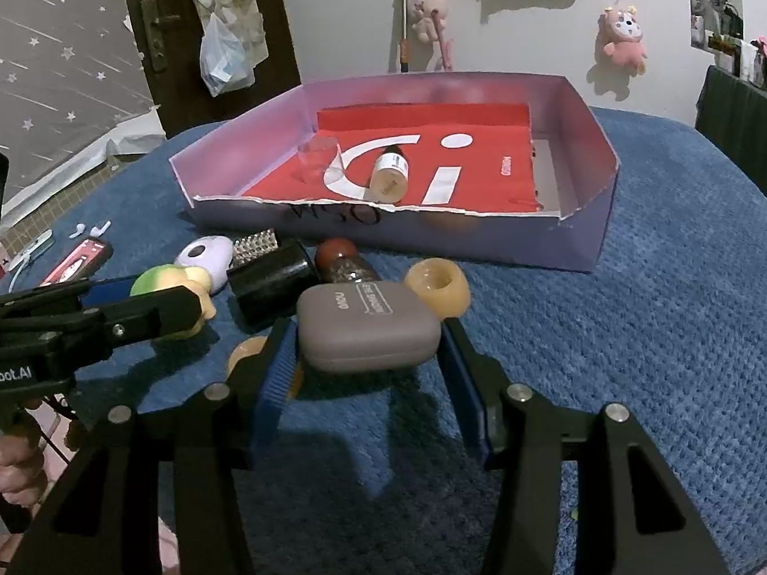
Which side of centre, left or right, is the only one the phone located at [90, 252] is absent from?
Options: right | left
right
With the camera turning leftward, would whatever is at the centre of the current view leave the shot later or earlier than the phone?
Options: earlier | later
earlier
